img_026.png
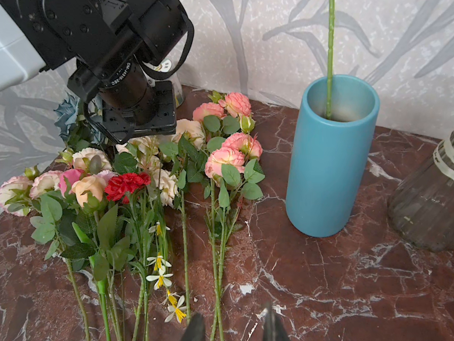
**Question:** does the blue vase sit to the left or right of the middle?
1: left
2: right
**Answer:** 2

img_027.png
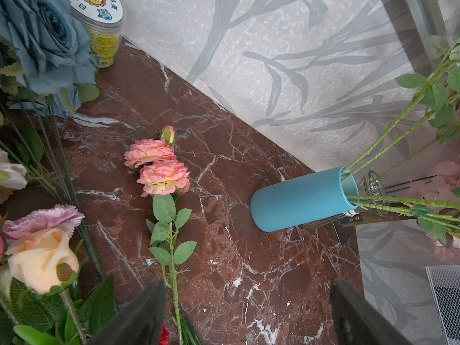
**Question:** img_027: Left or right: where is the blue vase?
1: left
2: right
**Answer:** 2

